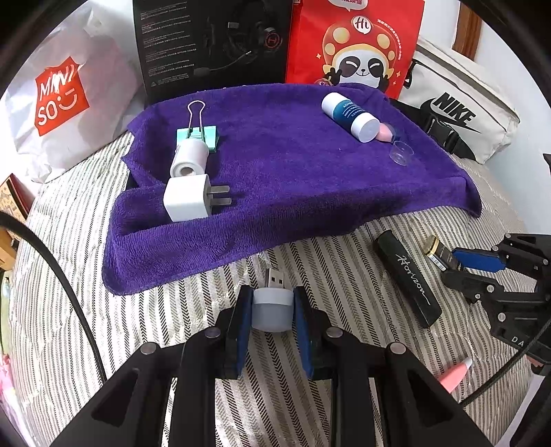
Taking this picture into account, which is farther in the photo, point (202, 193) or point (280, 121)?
point (280, 121)

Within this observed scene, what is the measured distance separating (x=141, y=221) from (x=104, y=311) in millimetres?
74

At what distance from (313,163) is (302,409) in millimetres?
196

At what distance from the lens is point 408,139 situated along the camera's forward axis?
0.723 ft

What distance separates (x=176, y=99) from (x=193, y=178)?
0.16m

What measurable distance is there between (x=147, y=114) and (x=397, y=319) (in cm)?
30.8

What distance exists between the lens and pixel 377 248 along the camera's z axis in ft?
0.47

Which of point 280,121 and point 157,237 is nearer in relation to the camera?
point 157,237

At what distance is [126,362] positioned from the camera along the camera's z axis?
0.05 meters

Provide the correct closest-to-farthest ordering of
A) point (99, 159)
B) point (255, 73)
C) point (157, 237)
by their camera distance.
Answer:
point (157, 237), point (99, 159), point (255, 73)

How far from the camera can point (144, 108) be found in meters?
0.23

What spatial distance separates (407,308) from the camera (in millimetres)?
123

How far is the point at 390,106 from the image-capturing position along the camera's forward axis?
234mm

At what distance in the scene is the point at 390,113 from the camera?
23.7 cm

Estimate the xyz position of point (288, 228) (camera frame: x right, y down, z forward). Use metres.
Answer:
(0.010, -0.006, 0.128)

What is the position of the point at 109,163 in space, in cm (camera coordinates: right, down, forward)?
(-20.3, -9.3, 19.3)

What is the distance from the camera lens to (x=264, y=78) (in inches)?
9.76

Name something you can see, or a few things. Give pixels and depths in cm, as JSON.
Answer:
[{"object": "USB plug", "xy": [272, 303], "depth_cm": 10.4}]
